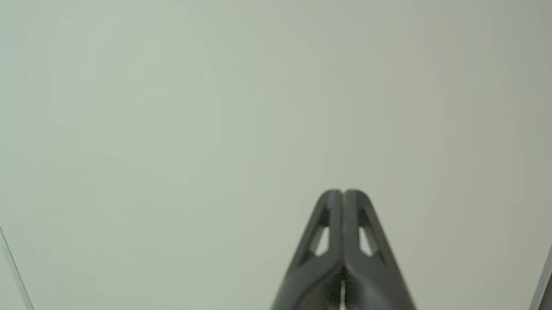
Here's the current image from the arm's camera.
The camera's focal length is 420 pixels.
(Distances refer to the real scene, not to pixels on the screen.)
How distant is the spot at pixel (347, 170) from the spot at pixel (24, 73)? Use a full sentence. The spot at pixel (24, 73) and the spot at pixel (347, 170) are 581 mm apart.
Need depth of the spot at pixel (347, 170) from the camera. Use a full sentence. The distance between the camera and the spot at pixel (347, 170) comes out to 768 mm.
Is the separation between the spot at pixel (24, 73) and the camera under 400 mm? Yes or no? No
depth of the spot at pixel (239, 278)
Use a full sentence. The camera sees the spot at pixel (239, 278) at a depth of 927 mm.
